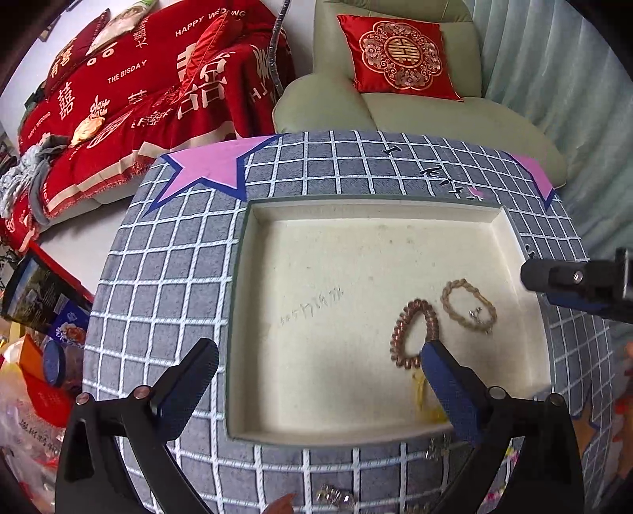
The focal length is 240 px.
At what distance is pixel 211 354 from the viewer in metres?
0.10

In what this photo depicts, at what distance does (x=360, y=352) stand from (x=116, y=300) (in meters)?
0.28

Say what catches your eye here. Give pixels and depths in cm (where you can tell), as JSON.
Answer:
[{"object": "copper spiral bracelet", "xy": [414, 334]}, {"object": "silver charm", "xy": [475, 314], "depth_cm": 20.1}, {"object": "cream tray", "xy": [253, 308], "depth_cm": 20.9}, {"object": "red cushion", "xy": [400, 59]}]

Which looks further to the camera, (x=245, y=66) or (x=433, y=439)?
(x=245, y=66)

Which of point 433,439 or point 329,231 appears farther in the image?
point 329,231

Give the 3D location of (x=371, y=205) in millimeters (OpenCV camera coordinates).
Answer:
(53, -67, 239)

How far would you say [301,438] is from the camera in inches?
6.05

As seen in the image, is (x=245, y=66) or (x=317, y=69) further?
(x=317, y=69)

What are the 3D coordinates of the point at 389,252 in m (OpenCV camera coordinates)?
(0.070, -0.018, 0.235)

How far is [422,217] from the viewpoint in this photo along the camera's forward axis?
25.1 cm

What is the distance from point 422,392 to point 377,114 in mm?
676

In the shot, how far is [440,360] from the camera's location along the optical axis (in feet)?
0.29

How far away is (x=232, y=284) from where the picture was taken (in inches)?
7.39

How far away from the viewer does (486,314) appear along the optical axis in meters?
0.20

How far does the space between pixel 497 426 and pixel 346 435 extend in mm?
142

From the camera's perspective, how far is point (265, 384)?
0.594 ft

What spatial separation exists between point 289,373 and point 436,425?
127 millimetres

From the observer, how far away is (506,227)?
0.22 meters
